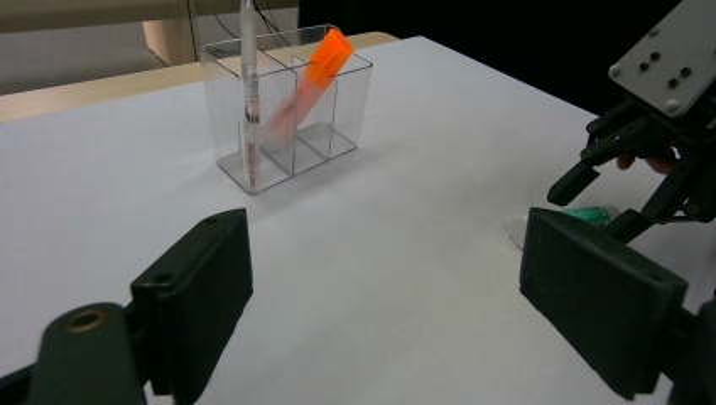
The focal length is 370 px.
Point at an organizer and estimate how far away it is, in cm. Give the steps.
Position in the image: (321, 137)
Endpoints: (281, 33), (303, 172)
Apparent size = sqrt((303 - 281)^2 + (172 - 33)^2) = 141 px
Physical size ≈ 11.6 cm
Depth = focal length * physical size / apparent size = 370 * 11.6 / 141 = 30.4 cm
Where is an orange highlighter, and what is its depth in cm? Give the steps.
Position in the image: (331, 54)
Endpoints: (273, 138), (343, 37)
Apparent size = sqrt((343 - 273)^2 + (138 - 37)^2) = 123 px
Physical size ≈ 9.2 cm
Depth = focal length * physical size / apparent size = 370 * 9.2 / 123 = 27.7 cm
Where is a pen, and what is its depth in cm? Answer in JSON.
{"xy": [249, 80], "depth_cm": 23.2}
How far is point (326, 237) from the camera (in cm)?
28.1
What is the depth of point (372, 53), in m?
0.58
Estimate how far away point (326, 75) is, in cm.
28.2
